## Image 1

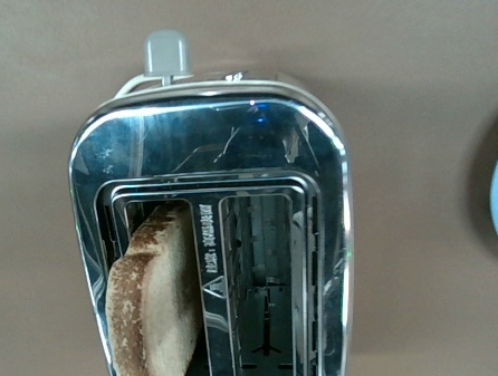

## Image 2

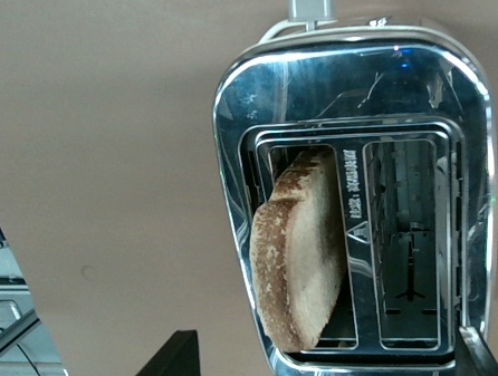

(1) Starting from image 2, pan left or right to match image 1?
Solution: right
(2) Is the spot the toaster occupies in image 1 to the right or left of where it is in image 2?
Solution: left
